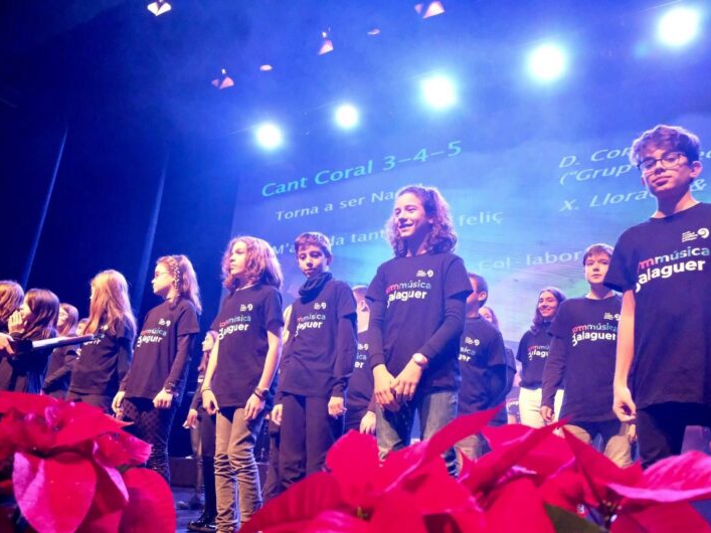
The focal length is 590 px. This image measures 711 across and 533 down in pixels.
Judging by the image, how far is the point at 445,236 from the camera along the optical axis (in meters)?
2.51

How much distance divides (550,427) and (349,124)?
648 cm

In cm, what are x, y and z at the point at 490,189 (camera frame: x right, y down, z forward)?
(116, -66, 512)

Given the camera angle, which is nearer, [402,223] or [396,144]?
[402,223]

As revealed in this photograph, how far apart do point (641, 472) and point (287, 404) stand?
104 inches

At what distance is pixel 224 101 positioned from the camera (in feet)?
22.3

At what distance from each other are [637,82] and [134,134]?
17.6 feet

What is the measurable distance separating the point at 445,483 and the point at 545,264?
4.61m

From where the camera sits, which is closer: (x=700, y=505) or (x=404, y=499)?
(x=404, y=499)

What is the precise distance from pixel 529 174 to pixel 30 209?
4.88m

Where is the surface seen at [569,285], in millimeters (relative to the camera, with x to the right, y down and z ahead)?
(1608, 140, 4449)

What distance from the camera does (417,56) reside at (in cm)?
591

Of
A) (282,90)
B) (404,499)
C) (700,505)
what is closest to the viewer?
(404,499)

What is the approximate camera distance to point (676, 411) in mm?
1693

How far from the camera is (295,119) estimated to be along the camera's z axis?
6978 millimetres

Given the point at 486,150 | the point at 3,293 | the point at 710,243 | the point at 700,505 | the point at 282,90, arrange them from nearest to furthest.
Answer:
1. the point at 710,243
2. the point at 700,505
3. the point at 3,293
4. the point at 486,150
5. the point at 282,90

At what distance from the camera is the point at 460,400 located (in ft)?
11.7

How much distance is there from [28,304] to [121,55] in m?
3.15

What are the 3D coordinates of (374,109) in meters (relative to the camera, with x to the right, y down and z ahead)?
(0.21, -1.70, 6.40)

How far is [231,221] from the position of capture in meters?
7.20

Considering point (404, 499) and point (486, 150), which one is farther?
point (486, 150)

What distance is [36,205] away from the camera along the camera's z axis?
19.9 ft

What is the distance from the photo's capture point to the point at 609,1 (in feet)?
16.5
